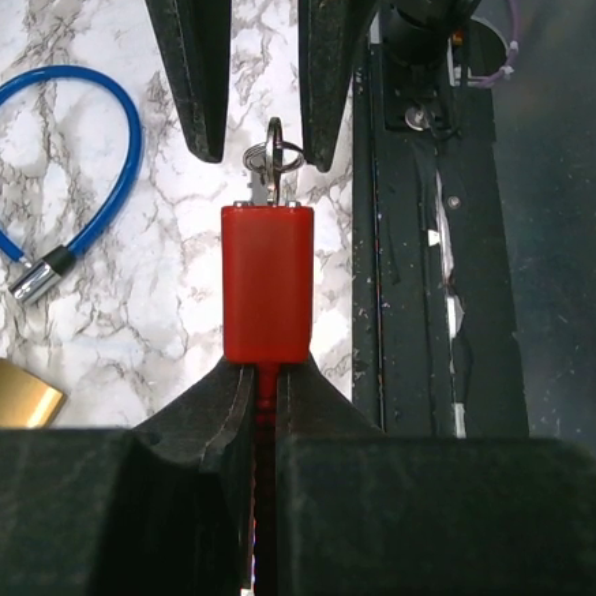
[INFO] the small red block-shaped padlock aperture needed: 1.7cm.
[INFO] longest side of the small red block-shaped padlock: 3.0cm.
